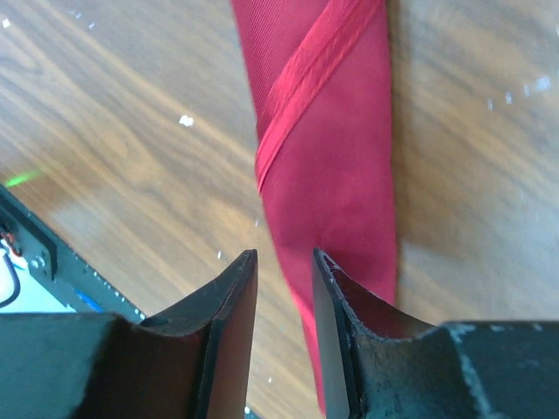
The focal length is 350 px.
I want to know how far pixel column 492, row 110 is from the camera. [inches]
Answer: About 4.5 inches.
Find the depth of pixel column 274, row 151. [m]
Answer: About 0.146 metres.
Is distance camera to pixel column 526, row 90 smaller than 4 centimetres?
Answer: No.
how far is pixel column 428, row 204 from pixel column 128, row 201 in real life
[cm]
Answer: About 20.7 centimetres.
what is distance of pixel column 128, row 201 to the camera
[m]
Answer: About 0.255 metres.
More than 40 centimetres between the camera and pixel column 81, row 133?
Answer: No.
